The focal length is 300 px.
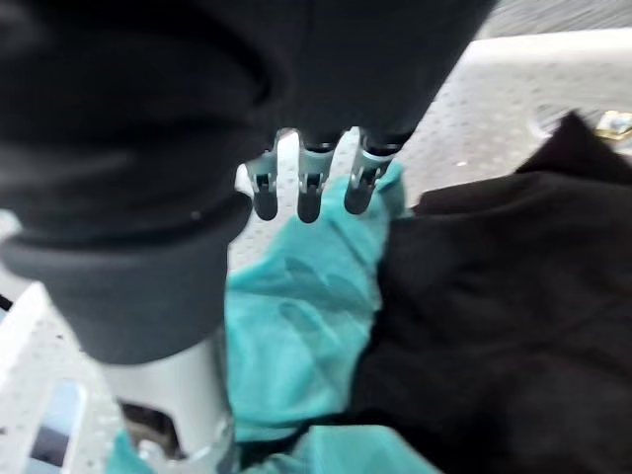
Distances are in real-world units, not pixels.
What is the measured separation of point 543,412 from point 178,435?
0.482ft

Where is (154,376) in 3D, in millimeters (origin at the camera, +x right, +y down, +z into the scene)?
(-32, 26, 62)

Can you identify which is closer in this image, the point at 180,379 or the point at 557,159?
the point at 180,379

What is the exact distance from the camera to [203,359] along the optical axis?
2.51 inches

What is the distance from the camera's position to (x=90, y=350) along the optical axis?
6.6 cm

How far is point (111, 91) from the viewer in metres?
0.040

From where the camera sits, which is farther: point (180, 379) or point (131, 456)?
point (131, 456)

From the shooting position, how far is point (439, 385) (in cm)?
14.8

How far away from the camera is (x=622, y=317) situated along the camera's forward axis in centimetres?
13.3

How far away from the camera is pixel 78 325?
2.38 inches

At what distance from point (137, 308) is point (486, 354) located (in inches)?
6.39

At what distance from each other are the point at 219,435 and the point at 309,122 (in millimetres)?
86

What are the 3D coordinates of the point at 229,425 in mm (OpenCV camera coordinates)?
(-22, 50, 85)

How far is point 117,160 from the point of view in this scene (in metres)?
0.043

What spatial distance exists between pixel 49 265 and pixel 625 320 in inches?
8.08

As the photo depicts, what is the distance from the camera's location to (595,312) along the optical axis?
0.469ft

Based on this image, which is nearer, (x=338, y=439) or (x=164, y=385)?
(x=164, y=385)

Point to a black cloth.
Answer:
[505,287]
